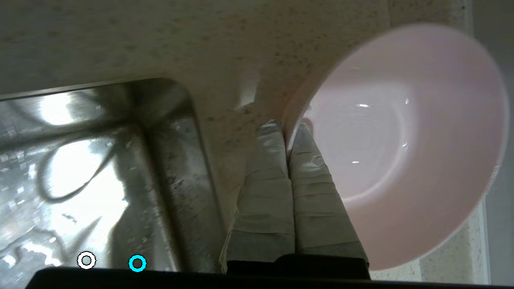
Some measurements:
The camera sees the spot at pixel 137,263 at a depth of 30.2 centimetres.
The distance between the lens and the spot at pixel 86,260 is 28.2 centimetres.
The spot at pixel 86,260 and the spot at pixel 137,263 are 5.2 centimetres apart.
